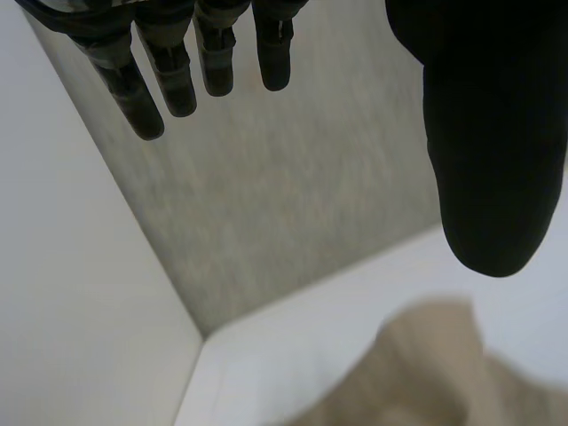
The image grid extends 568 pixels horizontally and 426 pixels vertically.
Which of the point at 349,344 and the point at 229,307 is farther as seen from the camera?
the point at 229,307

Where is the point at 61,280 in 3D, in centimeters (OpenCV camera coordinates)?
(-27.1, 7.9, 42.0)

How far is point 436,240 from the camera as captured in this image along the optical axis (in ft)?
2.113

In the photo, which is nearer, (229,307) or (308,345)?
(308,345)

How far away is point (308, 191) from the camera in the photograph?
676 millimetres

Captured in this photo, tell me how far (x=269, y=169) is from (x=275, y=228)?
117 millimetres

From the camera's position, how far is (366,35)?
63.1cm

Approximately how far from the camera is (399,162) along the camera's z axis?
67.2 centimetres

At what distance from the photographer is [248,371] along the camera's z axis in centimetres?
52.1

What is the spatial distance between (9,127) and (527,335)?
68.1 cm

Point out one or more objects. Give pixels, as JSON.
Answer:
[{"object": "shorts", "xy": [434, 363]}]

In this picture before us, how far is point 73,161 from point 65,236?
0.494ft

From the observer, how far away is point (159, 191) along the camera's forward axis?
66.8 cm

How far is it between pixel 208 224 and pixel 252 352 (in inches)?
10.06

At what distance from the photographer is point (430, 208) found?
0.689 meters

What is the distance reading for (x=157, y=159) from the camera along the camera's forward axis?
658 millimetres

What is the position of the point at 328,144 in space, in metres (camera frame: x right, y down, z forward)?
(0.084, -0.136, 0.663)
